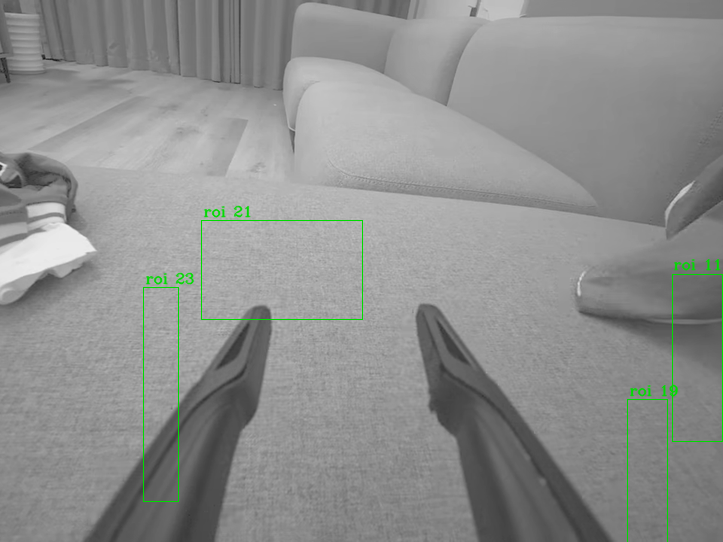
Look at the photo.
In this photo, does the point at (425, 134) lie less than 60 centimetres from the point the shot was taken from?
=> no
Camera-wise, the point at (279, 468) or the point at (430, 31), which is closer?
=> the point at (279, 468)
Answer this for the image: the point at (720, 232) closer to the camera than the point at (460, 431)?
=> no
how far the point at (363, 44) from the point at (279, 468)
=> 287.9 centimetres
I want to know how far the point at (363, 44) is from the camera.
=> 252.6 centimetres
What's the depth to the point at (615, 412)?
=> 19.3 centimetres
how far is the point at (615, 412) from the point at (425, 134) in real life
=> 69.0 centimetres
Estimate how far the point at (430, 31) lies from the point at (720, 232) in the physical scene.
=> 191.8 centimetres
